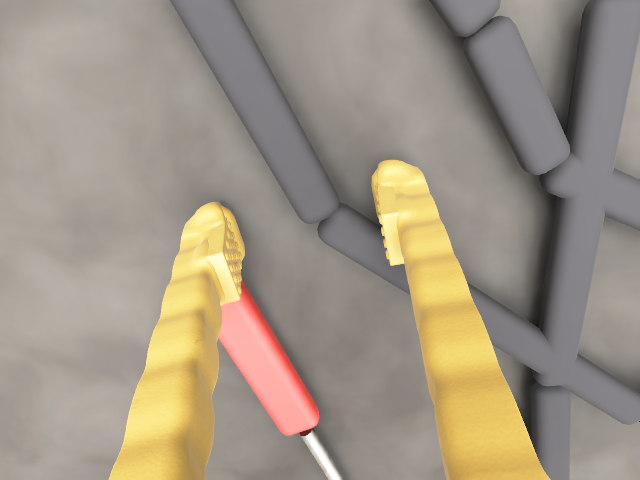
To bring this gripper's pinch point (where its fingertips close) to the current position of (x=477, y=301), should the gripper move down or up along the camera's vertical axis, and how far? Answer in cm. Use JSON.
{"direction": "down", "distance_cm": 3.3}

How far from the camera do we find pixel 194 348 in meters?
0.102

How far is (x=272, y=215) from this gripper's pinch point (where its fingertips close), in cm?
1.4

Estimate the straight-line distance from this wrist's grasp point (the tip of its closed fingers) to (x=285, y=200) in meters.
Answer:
0.010

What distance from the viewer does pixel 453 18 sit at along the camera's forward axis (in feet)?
0.437

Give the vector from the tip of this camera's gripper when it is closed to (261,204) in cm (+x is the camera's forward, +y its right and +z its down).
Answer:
(0.2, -1.7, -0.4)

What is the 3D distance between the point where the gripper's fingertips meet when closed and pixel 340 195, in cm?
1.5

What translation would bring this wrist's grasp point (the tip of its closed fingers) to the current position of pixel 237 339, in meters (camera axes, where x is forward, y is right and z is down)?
(0.013, -0.028, 0.050)

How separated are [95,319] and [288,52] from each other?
13.5 centimetres

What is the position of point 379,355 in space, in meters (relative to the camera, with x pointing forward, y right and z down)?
(0.209, 0.027, 0.053)

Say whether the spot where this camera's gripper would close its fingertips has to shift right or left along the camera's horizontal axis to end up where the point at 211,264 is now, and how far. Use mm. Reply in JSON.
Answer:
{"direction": "left", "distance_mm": 28}

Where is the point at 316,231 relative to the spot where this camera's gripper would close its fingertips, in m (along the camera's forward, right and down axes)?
(0.008, 0.004, 0.006)

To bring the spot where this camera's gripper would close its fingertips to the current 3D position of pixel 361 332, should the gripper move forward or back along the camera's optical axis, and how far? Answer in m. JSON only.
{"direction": "forward", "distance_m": 0.030}

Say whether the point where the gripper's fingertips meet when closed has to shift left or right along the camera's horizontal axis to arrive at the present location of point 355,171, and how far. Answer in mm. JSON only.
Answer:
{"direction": "right", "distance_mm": 19}

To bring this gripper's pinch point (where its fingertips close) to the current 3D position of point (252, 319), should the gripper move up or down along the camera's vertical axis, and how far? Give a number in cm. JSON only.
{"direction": "down", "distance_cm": 4.2}

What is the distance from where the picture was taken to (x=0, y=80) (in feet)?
0.500

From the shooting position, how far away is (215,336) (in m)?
0.123

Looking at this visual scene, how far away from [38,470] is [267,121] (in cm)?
21.9

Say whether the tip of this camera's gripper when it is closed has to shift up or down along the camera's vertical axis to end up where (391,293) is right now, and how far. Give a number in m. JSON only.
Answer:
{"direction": "down", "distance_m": 0.032}

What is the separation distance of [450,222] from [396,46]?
7.0 cm
